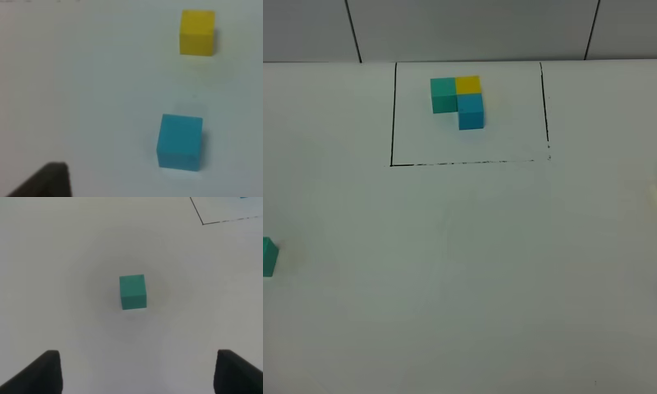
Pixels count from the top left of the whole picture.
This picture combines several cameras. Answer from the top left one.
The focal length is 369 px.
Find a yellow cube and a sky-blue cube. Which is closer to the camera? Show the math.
Yellow cube: pixel (196, 32), depth ≈ 42.9 cm
Sky-blue cube: pixel (179, 141), depth ≈ 34.1 cm
Compare the depths: 34.1 < 42.9
Closer to the camera: sky-blue cube
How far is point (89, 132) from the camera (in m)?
0.392
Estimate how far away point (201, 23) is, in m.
0.438
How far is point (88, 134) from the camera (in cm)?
39.1
